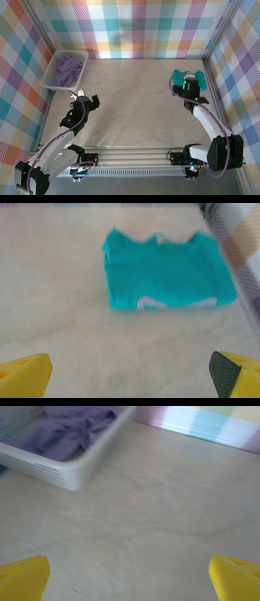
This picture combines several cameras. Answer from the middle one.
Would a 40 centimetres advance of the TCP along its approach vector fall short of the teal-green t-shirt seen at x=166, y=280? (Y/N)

N

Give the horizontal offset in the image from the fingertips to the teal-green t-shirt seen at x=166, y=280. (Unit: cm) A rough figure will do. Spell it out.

six centimetres to the right

